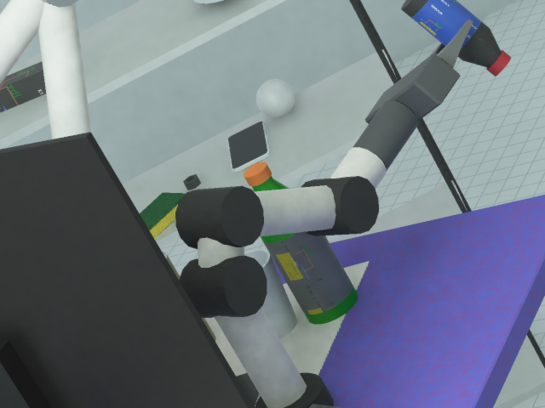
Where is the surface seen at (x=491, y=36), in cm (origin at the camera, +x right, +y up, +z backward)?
(25.9, 19.8, -300.8)

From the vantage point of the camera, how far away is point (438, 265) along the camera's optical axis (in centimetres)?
294.9

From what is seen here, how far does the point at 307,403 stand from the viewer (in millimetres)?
2748

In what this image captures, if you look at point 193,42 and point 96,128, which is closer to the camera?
point 193,42

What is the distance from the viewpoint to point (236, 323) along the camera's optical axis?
2714mm

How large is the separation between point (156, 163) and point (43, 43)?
9.463ft

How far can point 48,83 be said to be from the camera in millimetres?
3078

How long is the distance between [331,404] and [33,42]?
10.298ft

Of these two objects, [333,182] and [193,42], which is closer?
[333,182]

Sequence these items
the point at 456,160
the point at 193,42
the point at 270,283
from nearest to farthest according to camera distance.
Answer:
the point at 270,283, the point at 193,42, the point at 456,160

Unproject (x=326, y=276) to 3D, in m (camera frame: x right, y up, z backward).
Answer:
(0.062, -0.084, -2.935)

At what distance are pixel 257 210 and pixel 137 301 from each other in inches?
10.41

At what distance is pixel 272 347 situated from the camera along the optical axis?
2735 millimetres

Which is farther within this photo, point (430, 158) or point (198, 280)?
point (430, 158)

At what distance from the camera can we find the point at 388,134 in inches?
114.49

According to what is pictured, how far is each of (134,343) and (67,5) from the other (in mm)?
636

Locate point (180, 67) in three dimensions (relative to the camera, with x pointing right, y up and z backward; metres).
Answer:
(-0.211, 0.315, -5.861)

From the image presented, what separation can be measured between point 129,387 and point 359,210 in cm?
40.7

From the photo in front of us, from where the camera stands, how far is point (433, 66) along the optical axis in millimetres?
2905

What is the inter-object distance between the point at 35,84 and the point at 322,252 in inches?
52.91

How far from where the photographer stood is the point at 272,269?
2.95m

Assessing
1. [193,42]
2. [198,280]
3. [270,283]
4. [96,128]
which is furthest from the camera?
[96,128]

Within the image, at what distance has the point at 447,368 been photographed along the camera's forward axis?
8.985 feet
